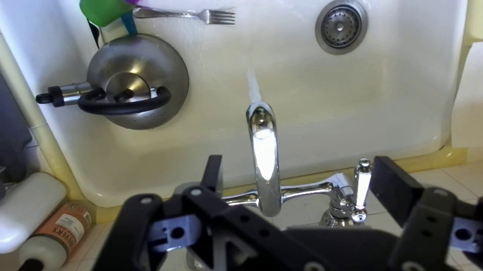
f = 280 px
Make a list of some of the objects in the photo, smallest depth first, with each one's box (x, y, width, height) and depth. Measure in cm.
- chrome faucet: [223, 102, 148, 125], 33.9 cm
- white plastic bottle: [18, 202, 74, 69], 43.1 cm
- white plastic bottle: [0, 172, 66, 82], 44.1 cm
- stainless steel kettle: [36, 34, 153, 95], 48.8 cm
- metal fork: [132, 6, 103, 19], 56.2 cm
- metal sink drain strainer: [315, 0, 53, 55], 58.9 cm
- white sink: [0, 0, 467, 207], 61.7 cm

